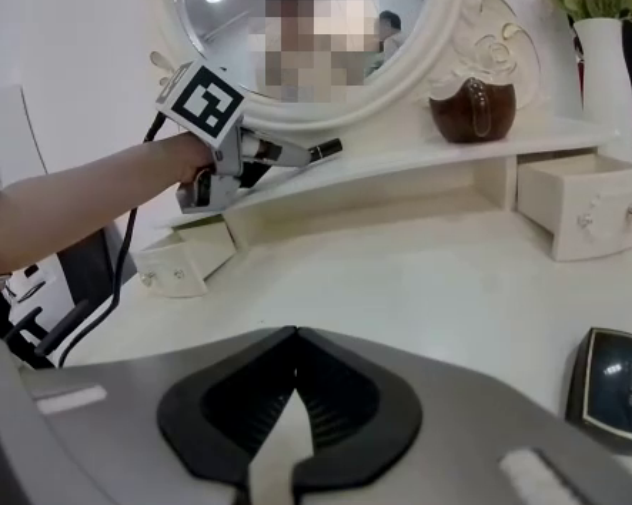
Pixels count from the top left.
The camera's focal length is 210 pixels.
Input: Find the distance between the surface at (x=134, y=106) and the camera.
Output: 0.360 m
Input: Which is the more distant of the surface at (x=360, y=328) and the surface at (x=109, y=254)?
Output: the surface at (x=109, y=254)
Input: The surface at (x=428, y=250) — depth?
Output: 0.223 m
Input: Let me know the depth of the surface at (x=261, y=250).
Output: 0.335 m
